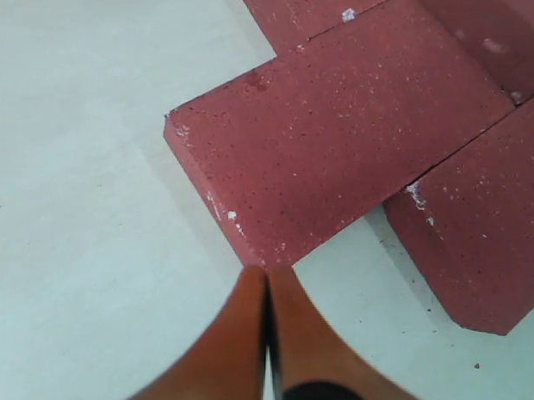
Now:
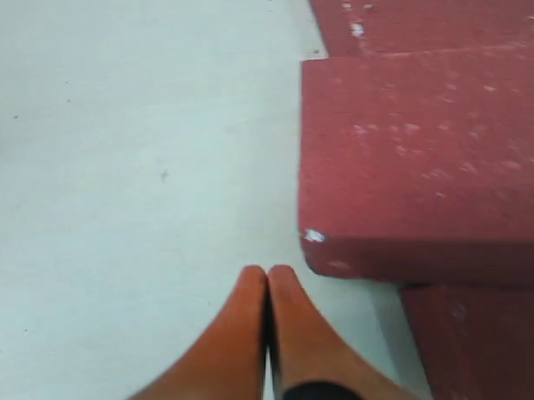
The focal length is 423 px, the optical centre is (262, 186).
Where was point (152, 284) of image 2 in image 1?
out of view
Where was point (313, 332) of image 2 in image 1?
on the gripper
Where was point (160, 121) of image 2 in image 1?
out of view
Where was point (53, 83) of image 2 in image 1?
out of view
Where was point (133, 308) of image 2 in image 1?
out of view
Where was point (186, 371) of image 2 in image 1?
on the gripper
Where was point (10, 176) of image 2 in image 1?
out of view
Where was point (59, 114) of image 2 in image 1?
out of view
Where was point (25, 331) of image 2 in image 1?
out of view
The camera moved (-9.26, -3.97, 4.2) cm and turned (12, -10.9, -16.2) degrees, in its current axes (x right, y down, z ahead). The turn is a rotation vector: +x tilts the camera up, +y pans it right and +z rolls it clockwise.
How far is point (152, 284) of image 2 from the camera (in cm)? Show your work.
Match in image 1: out of view, so can't triangulate
Depth ≈ 24.4 cm
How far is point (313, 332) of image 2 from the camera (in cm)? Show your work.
Match in image 1: it moves with the camera, so can't triangulate
Depth ≈ 8.1 cm
